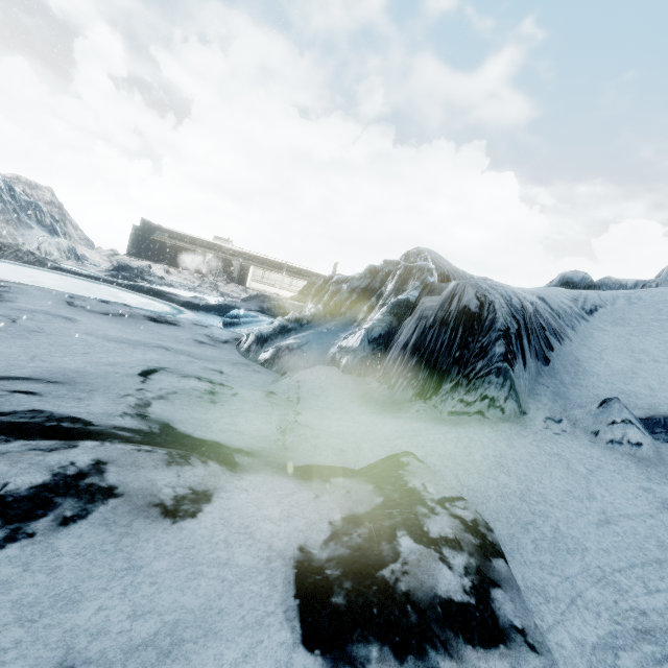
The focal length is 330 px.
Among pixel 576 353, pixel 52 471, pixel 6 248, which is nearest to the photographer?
pixel 52 471

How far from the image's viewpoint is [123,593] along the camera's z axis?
186 centimetres

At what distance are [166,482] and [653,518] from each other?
14.5 feet

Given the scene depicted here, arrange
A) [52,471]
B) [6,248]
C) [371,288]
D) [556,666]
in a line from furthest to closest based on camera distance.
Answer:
[6,248], [371,288], [52,471], [556,666]

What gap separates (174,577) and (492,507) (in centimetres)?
282

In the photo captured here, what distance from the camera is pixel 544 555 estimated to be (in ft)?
9.14

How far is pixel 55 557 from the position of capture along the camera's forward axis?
74.7 inches

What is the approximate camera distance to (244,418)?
5.27 m

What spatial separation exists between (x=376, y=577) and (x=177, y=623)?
4.08ft

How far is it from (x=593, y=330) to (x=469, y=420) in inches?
213

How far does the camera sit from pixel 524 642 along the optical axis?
2117 mm

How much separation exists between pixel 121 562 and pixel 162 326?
31.2 feet

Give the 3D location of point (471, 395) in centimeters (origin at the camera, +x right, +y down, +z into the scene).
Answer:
(221, 98, 538)

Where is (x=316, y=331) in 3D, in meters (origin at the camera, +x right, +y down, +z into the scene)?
(-0.50, -0.08, 9.76)

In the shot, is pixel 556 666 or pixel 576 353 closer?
pixel 556 666

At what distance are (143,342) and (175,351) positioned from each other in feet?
2.73

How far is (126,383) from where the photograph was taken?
5.13 metres

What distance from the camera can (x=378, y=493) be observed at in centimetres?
331

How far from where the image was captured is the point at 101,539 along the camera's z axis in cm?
210

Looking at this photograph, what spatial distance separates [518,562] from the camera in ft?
8.96

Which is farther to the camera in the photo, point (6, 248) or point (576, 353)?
point (6, 248)

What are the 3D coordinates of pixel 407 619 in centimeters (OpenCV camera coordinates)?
(45, 176, 206)

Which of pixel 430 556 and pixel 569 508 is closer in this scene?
pixel 430 556
